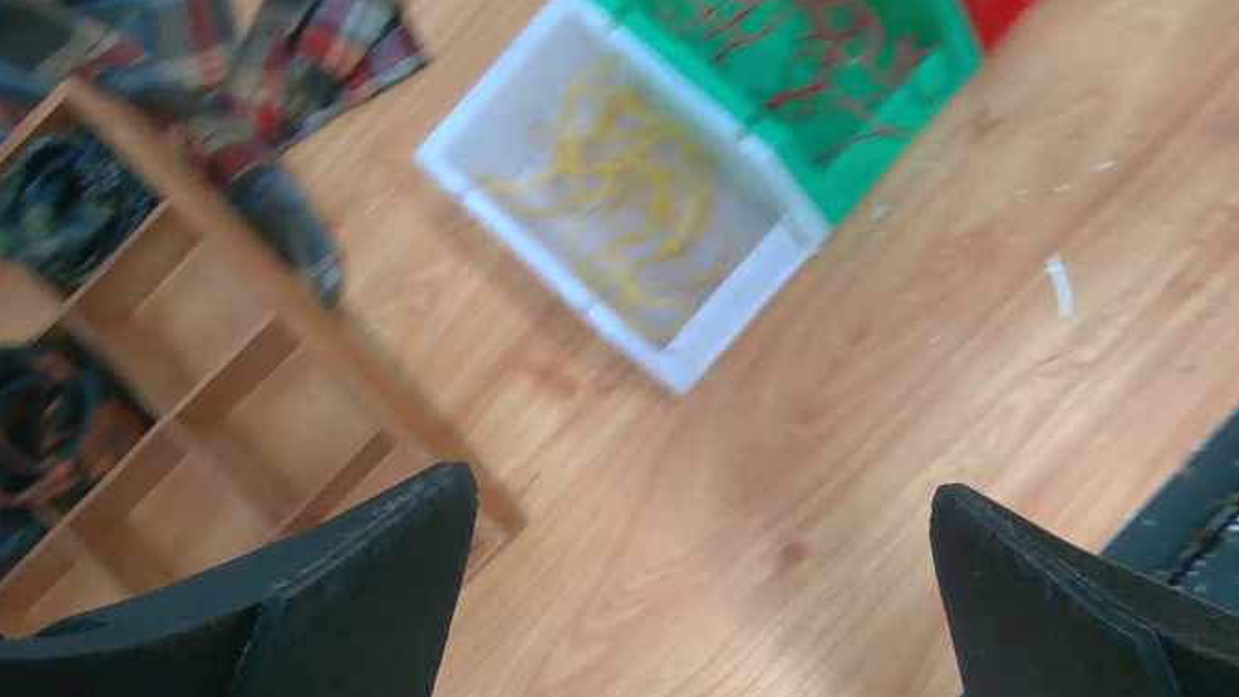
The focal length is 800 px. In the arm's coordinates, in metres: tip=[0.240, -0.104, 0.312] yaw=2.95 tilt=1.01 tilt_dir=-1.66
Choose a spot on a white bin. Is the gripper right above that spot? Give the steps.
White bin: at (692, 354)
Spot straight below the gripper: (789, 489)
Error right in the picture ≈ -0.049 m
Error up in the picture ≈ 0.069 m
Picture right, in the arm's axes = (cos(yaw), sin(yaw)) = (cos(2.95), sin(2.95)) = (-0.982, 0.190)
Picture up, in the arm's axes = (-sin(yaw), cos(yaw)) = (-0.190, -0.982)
Move = error right × picture right + error up × picture up = -0.049 × (-0.982, 0.190) + 0.069 × (-0.190, -0.982) = (0.035, -0.077) m
Target = tip + move = (0.240, -0.104) + (0.035, -0.077) = (0.275, -0.181) m
Distance to move = √(0.035² + (-0.077)²) = 0.085 m
Lined up (within 0.02 m)? 0.085 ≥ 0.02, so no
